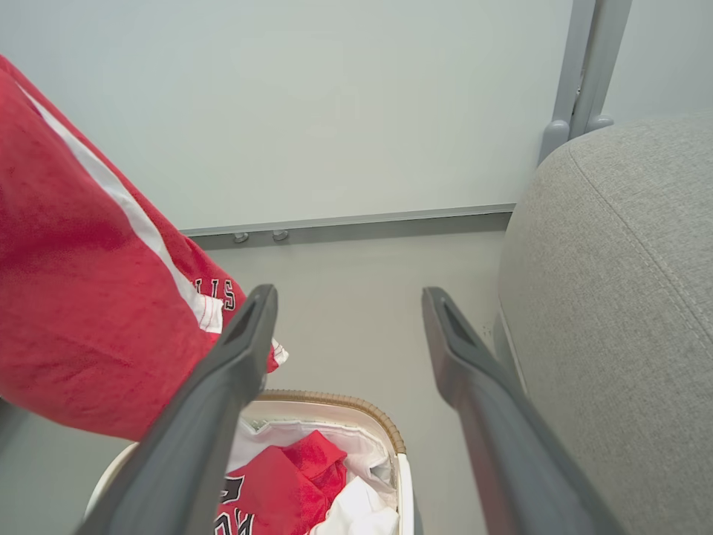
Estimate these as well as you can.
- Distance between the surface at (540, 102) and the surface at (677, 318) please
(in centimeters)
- 47.9 centimeters
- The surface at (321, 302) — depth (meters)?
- 0.678 meters
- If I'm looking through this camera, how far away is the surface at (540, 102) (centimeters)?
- 58.4 centimeters
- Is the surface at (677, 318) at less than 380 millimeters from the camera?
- yes
